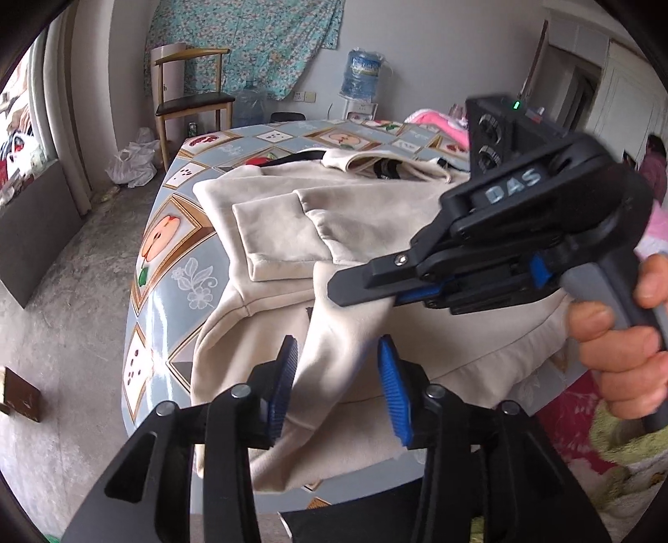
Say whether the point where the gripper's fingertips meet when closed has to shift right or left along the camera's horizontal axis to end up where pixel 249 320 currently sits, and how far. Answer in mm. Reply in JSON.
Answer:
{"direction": "left", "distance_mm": 60}

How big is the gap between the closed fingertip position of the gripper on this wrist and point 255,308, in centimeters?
7.4

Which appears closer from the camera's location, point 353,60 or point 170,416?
point 170,416

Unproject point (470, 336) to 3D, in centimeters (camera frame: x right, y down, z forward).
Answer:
(11.0, 4.4, 18.2)

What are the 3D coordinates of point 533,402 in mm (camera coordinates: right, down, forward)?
(181, 110, 160)

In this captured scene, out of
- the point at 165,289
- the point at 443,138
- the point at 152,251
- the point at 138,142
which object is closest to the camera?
the point at 165,289

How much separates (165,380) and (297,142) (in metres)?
0.444

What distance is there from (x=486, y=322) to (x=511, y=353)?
0.129ft

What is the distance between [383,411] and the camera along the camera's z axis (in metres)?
0.138

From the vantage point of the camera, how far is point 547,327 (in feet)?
0.602

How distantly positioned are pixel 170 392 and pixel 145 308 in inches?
3.58

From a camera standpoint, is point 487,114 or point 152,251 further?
point 152,251

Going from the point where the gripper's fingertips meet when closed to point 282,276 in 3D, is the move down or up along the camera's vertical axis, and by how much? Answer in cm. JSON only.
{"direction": "up", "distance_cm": 3.8}

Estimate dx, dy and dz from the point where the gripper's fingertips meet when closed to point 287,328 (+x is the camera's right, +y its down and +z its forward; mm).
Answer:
(-33, -1, 49)

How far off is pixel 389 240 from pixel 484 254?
0.172 meters

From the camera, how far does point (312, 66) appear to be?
136.4 cm

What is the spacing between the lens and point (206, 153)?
1.204 ft

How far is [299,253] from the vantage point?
20.7cm

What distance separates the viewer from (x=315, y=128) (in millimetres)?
507

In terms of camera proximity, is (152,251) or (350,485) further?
(152,251)

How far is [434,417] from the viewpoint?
0.223ft

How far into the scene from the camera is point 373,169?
36.3 cm

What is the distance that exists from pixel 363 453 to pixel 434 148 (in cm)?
61.7

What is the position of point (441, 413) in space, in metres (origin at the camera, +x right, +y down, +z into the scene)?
(0.033, 0.041, 0.066)

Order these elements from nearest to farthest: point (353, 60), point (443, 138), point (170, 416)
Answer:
1. point (170, 416)
2. point (443, 138)
3. point (353, 60)

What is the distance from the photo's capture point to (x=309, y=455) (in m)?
0.115

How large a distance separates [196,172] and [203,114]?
1584 millimetres
